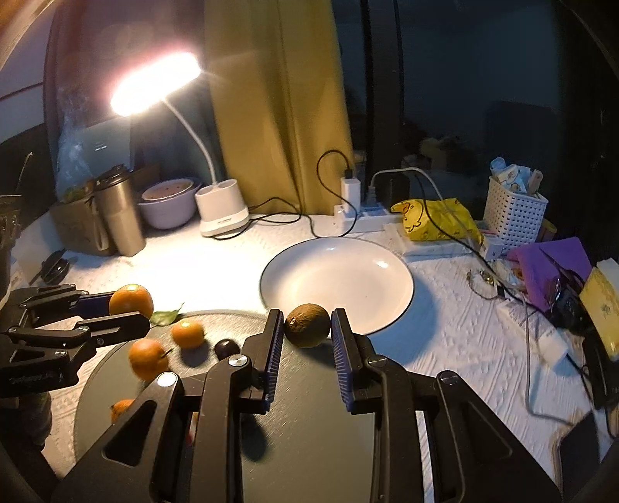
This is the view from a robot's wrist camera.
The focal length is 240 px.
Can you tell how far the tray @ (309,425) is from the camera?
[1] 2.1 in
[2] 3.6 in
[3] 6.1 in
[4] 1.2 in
[3]
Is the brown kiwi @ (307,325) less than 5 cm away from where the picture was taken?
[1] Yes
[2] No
[2]
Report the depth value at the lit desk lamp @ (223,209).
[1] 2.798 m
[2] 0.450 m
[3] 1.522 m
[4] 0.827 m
[2]
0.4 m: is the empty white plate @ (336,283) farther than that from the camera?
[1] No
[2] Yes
[1]
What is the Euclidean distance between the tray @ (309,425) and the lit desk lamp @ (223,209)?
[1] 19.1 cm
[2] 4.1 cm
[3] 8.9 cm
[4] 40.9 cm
[4]
